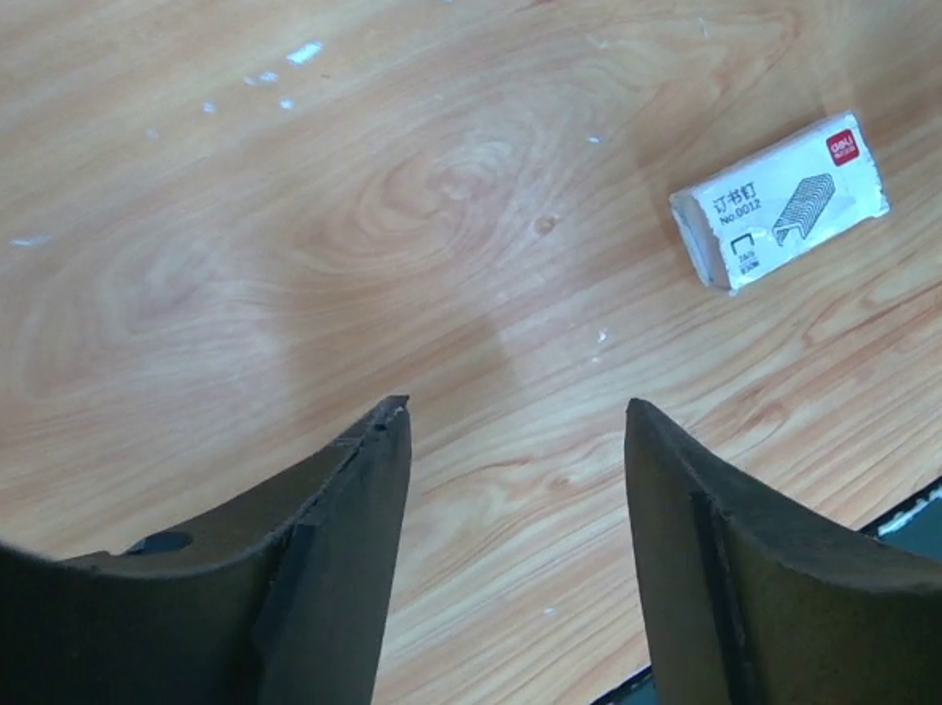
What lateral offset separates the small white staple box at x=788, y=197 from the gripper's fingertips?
Right by 7.5cm.
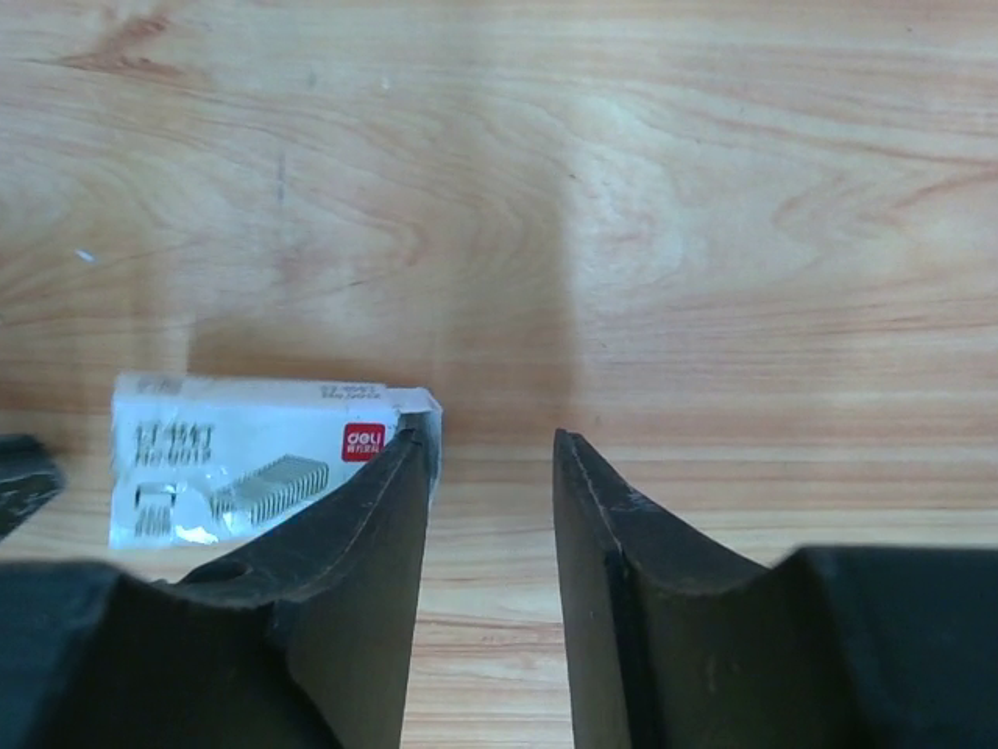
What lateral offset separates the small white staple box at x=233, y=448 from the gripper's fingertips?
Left by 4.8cm.
